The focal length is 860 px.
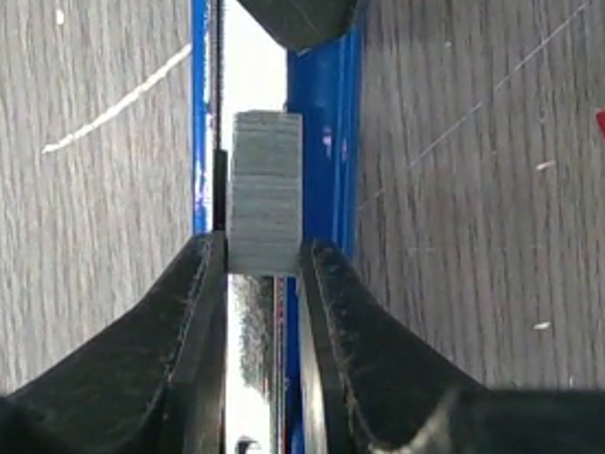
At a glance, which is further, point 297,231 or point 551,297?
point 551,297

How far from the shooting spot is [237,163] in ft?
0.474

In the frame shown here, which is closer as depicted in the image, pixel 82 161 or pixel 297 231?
pixel 297 231

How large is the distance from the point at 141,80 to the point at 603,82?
0.101 meters

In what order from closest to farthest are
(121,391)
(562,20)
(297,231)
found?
(121,391) → (297,231) → (562,20)

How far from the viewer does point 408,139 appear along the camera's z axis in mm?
188

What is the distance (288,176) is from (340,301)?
38 millimetres

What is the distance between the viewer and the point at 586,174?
7.27 inches

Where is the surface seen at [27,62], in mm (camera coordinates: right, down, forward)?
(-64, -38, 196)

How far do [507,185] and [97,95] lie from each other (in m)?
0.094

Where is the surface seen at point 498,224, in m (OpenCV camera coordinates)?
(0.042, -0.001, 0.188)

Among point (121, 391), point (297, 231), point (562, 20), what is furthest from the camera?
point (562, 20)

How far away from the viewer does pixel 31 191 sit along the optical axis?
20.0 centimetres

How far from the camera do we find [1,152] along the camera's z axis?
19.9 centimetres

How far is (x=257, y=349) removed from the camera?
170 mm

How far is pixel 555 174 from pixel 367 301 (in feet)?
0.293

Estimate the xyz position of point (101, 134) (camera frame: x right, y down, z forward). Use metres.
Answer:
(-0.046, -0.021, 0.196)

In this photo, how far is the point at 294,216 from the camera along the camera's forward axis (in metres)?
0.141

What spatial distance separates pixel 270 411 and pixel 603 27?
0.105m

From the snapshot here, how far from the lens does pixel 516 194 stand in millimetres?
187

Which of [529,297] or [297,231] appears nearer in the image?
[297,231]

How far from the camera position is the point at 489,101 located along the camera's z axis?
18.5 cm
